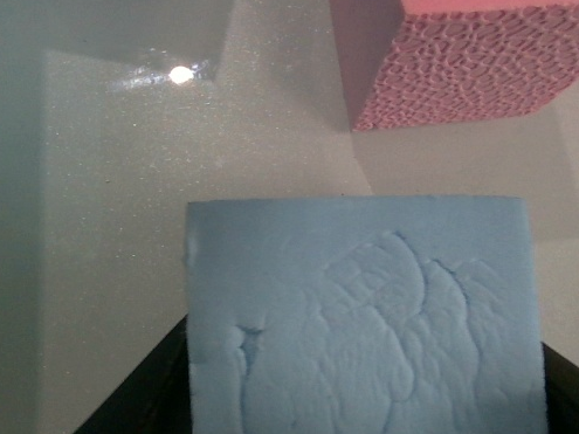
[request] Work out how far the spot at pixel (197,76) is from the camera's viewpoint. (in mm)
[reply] 153mm
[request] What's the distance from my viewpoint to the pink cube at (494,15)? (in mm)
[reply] 91mm
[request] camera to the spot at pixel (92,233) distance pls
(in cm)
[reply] 14.0cm
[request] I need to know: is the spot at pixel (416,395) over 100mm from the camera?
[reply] no
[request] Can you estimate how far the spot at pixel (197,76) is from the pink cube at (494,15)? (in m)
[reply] 0.095m
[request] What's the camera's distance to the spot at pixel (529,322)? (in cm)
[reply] 7.6cm
